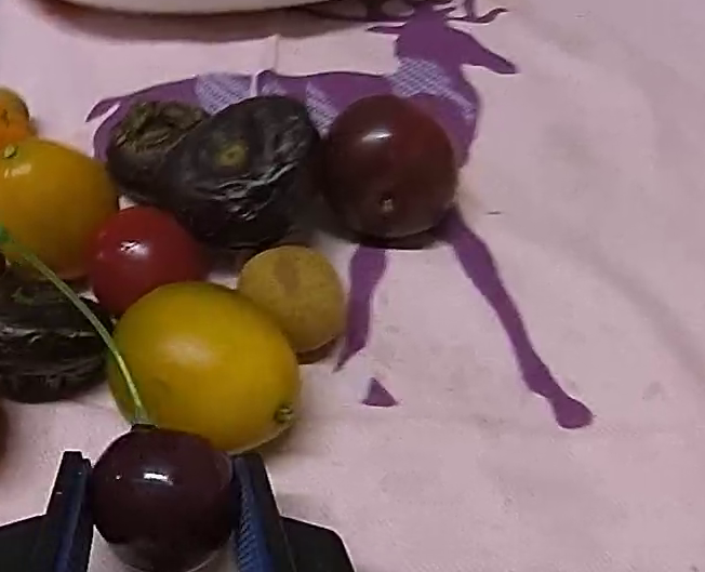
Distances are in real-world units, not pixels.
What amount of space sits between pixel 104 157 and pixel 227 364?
0.382 ft

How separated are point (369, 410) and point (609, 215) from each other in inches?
4.09

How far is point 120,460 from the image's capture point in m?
0.10

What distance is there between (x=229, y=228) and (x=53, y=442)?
68 mm

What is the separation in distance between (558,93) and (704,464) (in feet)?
0.49

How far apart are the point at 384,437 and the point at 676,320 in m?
0.09

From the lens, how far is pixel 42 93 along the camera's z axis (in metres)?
0.23

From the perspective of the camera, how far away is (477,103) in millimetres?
235

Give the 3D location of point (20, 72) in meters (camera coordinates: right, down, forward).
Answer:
(-0.134, -0.091, 0.242)

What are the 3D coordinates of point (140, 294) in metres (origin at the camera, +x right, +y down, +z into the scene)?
(-0.049, 0.002, 0.149)

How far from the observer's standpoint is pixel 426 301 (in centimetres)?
17.7

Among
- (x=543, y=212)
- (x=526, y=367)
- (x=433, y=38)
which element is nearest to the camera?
(x=526, y=367)

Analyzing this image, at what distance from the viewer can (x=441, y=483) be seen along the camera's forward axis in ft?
0.47

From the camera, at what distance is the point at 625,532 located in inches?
5.33

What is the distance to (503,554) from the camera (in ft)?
0.43

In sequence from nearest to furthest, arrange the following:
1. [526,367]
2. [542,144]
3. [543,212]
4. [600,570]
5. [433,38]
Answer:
[600,570] < [526,367] < [543,212] < [542,144] < [433,38]

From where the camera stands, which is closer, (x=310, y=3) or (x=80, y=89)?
(x=80, y=89)

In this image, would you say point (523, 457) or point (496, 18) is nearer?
point (523, 457)

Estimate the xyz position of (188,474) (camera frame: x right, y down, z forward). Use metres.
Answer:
(-0.026, 0.031, 0.104)

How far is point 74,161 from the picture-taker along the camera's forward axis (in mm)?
161

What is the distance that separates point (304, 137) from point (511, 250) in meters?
0.07

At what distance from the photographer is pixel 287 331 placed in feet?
0.49

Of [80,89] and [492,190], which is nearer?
[492,190]
